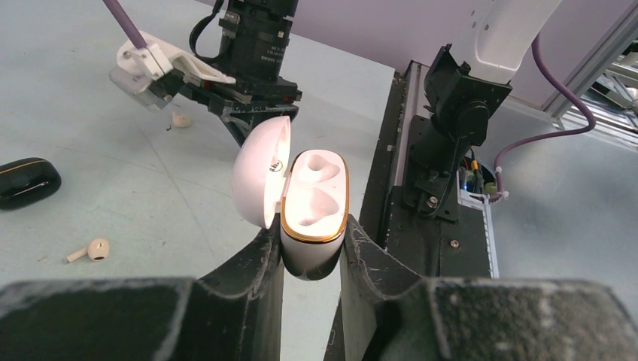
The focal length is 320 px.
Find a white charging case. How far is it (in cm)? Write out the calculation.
Pixel: (308, 188)
Endpoints: (249, 136), (341, 244)
Size in the image = √((341 - 249)² + (244 - 136)²) = 142 px
True size ≈ 4.7 cm
Depth = focal length × true size / size in the image = 320 × 4.7 / 142 = 10.6 cm
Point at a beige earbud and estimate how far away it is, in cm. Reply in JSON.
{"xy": [96, 250], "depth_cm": 26.4}
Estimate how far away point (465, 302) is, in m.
0.033
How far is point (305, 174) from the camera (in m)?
0.123
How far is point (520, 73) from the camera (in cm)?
62.6
